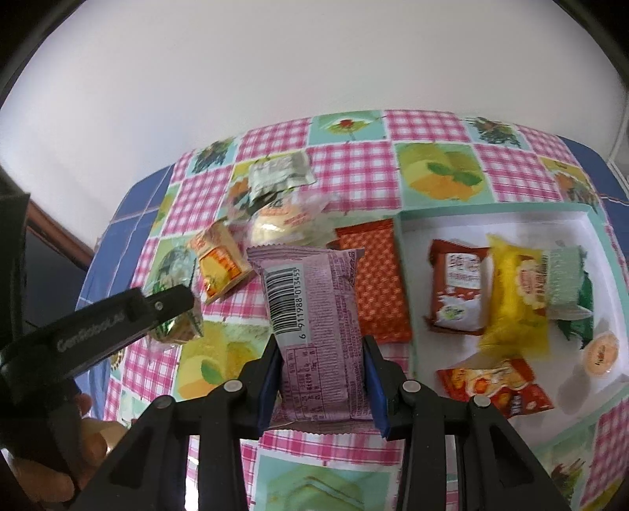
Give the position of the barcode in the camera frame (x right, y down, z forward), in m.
(-0.015, 0.010, 0.102)

